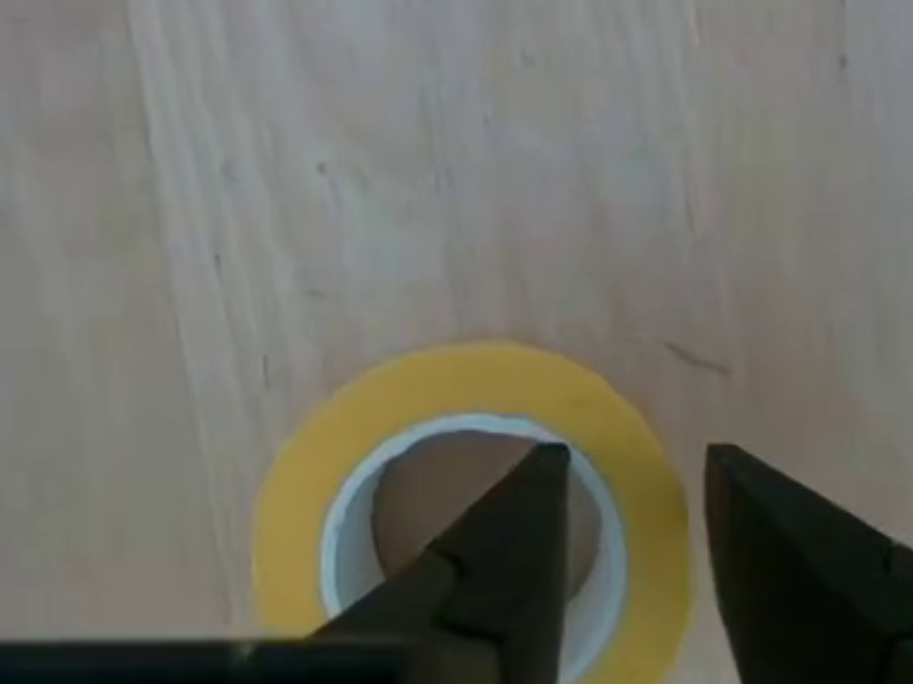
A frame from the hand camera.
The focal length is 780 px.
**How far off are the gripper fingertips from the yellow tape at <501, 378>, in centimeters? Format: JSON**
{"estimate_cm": 2.2}

